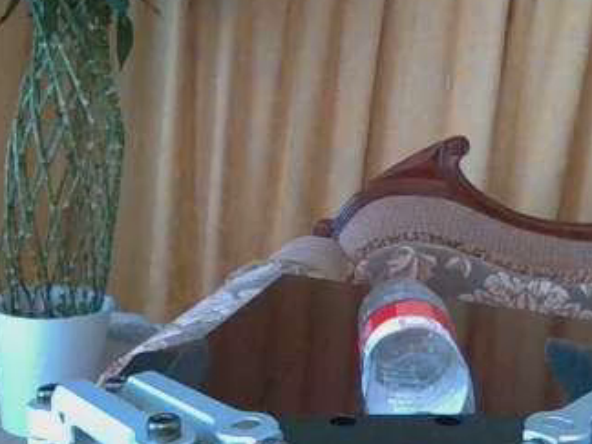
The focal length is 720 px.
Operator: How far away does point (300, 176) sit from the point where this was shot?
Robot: 247.0 cm or so.
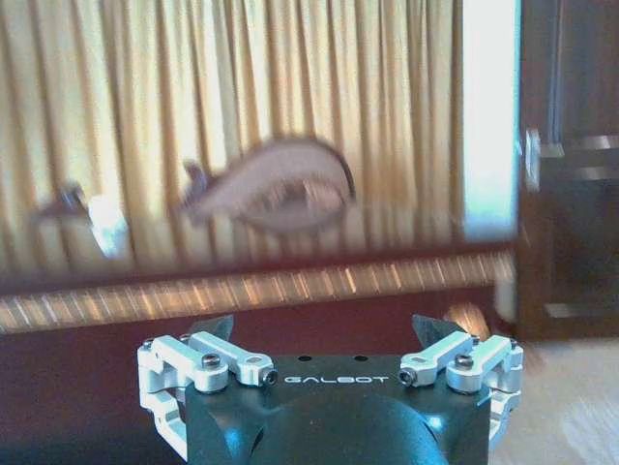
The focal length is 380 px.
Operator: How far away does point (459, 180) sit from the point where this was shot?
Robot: 264.0 cm or so.
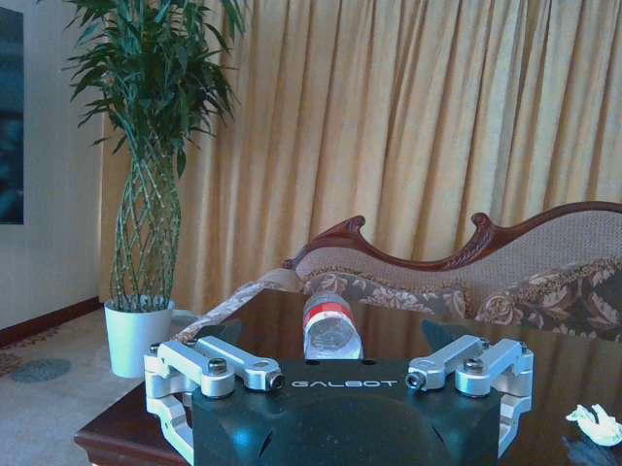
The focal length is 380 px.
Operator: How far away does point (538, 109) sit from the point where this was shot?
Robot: 214.3 cm or so.
